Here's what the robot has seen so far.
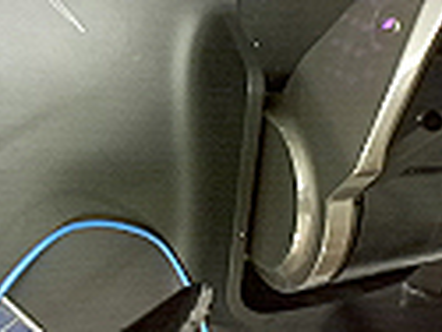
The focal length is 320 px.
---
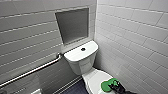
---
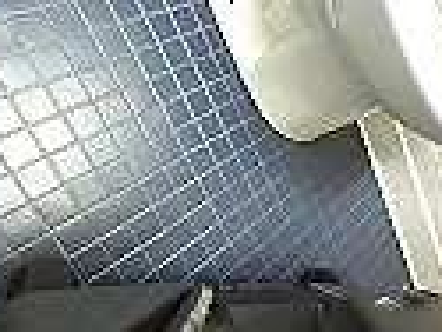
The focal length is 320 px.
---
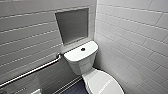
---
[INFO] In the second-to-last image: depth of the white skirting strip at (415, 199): 33.9 in
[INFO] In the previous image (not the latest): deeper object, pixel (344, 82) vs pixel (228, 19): pixel (228, 19)
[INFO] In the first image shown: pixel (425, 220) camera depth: 7.0 in
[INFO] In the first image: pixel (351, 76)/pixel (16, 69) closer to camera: pixel (351, 76)
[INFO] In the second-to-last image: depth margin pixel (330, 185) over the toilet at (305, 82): 9.0 in
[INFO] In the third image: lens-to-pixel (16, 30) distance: 20.0 in
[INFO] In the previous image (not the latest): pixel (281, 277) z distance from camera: 28.5 in
